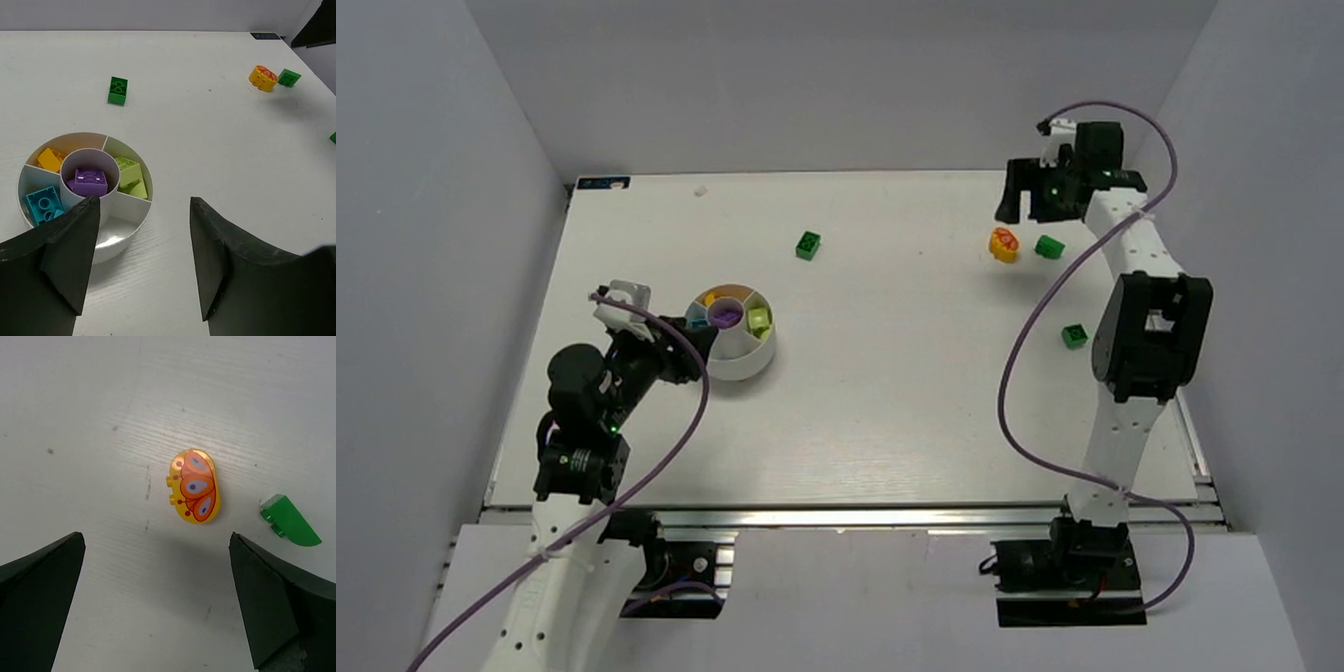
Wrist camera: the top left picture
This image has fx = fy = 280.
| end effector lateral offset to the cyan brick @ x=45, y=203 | 12 centimetres left. |
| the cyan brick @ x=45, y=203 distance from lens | 31 centimetres. |
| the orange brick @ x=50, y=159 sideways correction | 11 centimetres left. |
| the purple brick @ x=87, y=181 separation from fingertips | 14 centimetres. |
